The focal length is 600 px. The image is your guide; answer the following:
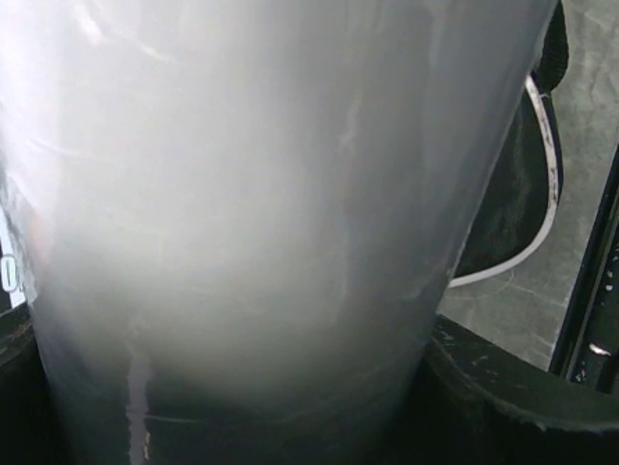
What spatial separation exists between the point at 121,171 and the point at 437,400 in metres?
0.056

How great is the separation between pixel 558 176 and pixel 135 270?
209 mm

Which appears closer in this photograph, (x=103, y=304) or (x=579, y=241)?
(x=103, y=304)

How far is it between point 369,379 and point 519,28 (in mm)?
47

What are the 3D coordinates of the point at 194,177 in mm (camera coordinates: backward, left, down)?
(-56, 11, -5)

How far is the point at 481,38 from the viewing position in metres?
0.056

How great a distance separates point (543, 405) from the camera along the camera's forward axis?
72 millimetres

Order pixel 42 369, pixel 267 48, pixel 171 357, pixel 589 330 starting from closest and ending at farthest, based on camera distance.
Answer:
pixel 267 48
pixel 171 357
pixel 42 369
pixel 589 330

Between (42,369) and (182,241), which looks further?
(42,369)

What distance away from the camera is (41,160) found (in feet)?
0.195

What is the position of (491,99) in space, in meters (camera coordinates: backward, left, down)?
(-0.062, -0.018, -0.014)

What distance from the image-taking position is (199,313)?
0.215 feet

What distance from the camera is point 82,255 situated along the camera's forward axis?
6.4cm

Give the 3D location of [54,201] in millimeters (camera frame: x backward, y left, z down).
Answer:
(-62, 27, -3)

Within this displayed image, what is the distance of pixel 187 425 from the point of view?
0.077m

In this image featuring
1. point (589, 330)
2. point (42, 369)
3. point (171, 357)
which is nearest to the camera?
point (171, 357)

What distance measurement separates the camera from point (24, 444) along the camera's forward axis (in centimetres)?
9.1

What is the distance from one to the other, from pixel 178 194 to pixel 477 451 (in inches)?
1.78

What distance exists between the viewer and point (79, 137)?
0.056 meters

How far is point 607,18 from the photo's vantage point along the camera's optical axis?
254 millimetres

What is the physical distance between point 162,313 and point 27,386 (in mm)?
40

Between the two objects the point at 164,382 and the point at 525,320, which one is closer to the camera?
the point at 164,382

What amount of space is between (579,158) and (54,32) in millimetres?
245
